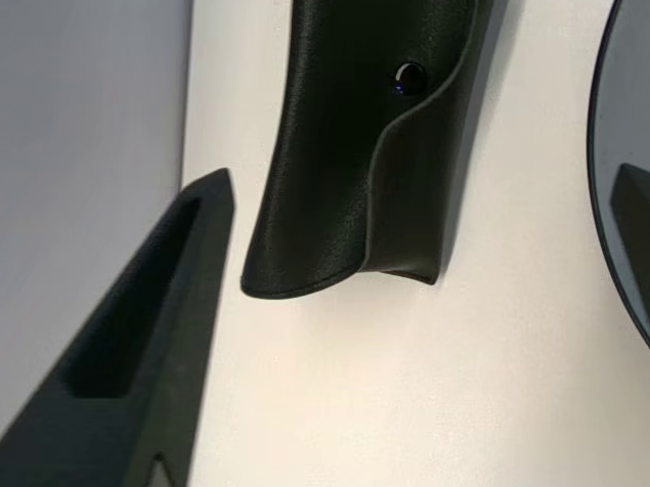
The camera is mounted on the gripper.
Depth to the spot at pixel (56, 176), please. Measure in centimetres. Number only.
26.3
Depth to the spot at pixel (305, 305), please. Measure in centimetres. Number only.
30.8
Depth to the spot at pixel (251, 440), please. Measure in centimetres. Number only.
37.0
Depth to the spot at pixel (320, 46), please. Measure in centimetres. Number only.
20.0
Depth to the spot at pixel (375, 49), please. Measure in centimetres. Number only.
19.8
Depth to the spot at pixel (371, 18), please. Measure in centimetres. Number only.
19.5
